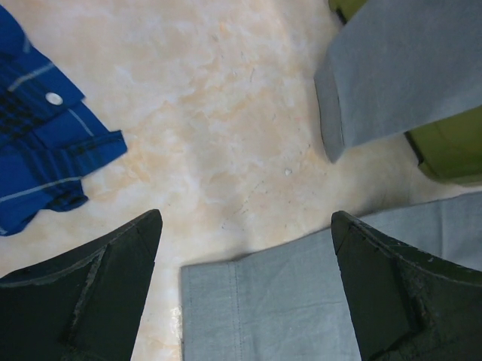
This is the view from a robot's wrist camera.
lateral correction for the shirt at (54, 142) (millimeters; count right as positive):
-172
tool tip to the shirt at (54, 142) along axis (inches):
4.3
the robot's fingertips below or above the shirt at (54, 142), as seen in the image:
below
